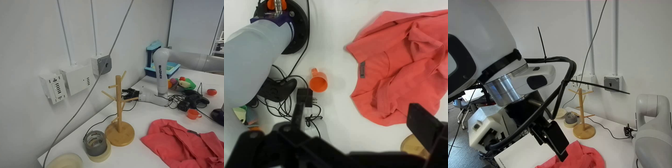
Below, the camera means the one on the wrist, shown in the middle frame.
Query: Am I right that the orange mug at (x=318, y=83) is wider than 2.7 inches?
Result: no
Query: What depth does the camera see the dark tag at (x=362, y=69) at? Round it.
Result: 23 inches
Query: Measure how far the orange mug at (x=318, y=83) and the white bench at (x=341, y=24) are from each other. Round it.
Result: 8 inches
